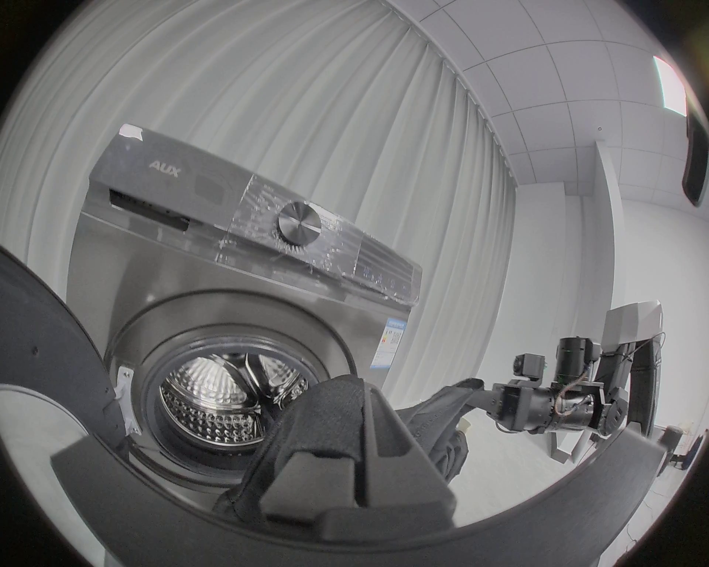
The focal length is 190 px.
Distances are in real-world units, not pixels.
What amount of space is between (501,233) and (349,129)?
6.398 ft

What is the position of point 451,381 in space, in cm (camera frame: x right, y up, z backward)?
(92.8, -93.8, -158.8)

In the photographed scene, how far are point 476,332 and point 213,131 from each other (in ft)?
7.617

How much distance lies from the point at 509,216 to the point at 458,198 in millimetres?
1420

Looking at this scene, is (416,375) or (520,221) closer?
(416,375)

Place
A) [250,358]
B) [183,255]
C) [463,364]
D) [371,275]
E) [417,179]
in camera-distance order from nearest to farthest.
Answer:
[183,255], [371,275], [250,358], [417,179], [463,364]

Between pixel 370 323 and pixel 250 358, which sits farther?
pixel 250 358

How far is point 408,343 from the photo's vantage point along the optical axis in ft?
3.653

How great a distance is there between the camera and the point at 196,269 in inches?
7.64

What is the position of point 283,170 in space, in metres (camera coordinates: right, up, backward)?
(-0.270, 0.429, -0.641)

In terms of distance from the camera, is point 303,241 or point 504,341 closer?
point 303,241

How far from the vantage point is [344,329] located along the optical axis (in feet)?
1.095

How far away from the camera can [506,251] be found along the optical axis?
191.4 cm

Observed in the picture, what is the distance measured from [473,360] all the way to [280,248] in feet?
7.466

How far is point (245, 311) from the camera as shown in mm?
245

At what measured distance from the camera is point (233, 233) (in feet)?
0.674

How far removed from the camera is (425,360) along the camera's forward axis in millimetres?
1244

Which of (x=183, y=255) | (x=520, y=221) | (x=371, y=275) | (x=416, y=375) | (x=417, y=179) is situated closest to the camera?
(x=183, y=255)

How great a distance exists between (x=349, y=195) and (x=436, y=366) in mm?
1345

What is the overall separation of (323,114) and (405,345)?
127.7 cm

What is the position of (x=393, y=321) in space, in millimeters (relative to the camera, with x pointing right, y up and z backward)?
(84, -82, -402)

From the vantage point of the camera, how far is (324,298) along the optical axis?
299mm

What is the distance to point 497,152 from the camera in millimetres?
1640
